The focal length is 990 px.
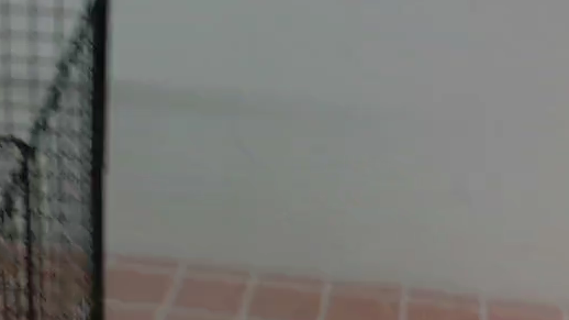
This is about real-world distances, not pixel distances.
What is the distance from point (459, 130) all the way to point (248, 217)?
5.82 inches

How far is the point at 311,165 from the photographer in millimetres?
629

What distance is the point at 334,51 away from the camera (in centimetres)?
59.0

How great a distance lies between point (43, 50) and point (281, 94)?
0.153 metres

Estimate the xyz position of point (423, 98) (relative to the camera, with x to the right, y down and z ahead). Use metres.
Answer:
(0.081, -0.036, 0.596)

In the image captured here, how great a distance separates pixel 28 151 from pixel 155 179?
0.254 meters

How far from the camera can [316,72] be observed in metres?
0.598

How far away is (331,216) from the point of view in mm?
645

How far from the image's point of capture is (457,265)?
0.649 metres

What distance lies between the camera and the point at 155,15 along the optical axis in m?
0.595

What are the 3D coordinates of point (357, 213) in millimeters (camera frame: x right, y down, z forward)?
(46, 35, 641)

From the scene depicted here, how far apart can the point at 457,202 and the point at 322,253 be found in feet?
0.310

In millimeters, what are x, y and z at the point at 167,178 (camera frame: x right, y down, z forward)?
(-77, 12, 648)

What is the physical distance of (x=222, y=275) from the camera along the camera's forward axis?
0.665 meters

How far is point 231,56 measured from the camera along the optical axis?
0.600 m

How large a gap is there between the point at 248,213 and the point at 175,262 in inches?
2.59

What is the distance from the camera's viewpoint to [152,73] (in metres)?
0.613

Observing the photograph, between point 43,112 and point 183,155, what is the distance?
9.08 inches
